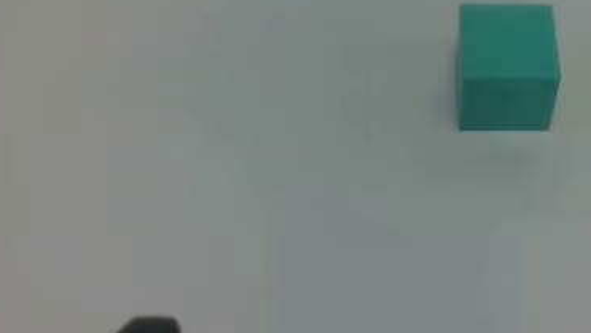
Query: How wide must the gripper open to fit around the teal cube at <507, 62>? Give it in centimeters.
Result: 4.2 centimetres
